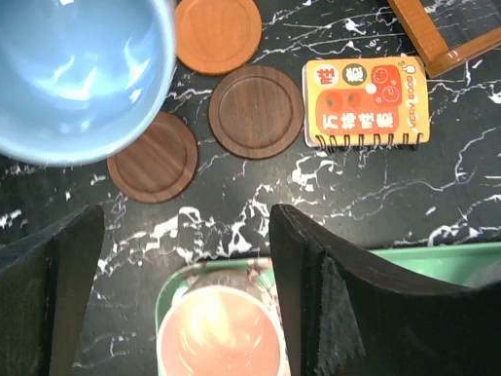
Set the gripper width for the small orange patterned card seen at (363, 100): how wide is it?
About 0.106 m
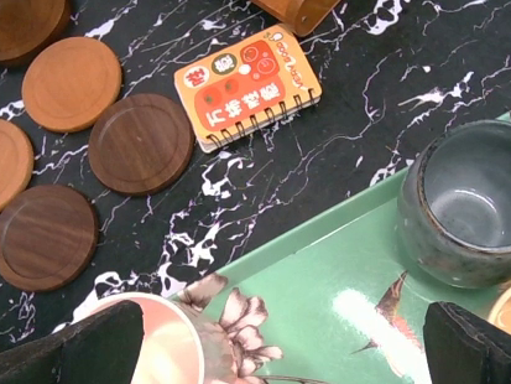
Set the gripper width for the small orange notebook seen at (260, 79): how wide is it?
About 0.104 m
